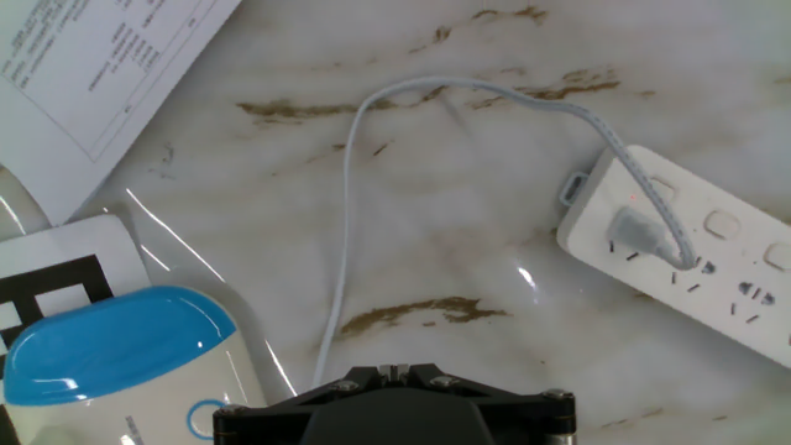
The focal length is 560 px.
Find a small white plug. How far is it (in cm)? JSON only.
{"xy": [635, 230], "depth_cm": 32.3}
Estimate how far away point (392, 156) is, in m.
0.352
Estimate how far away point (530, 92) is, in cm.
34.3
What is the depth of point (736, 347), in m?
0.373
